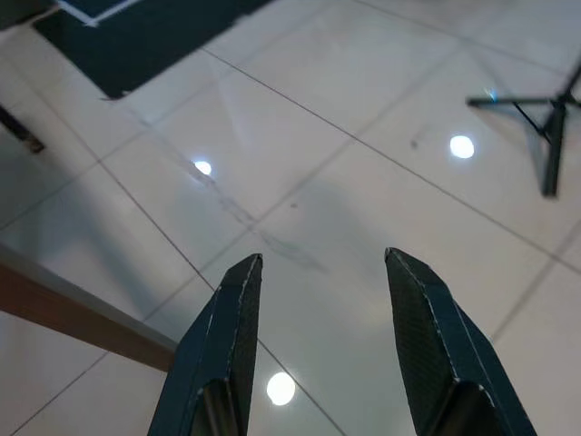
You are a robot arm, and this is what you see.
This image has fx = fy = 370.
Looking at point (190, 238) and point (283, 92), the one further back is point (283, 92).
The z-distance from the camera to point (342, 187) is 927 mm.
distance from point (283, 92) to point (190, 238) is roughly 545 mm
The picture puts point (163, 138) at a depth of 1111 mm.
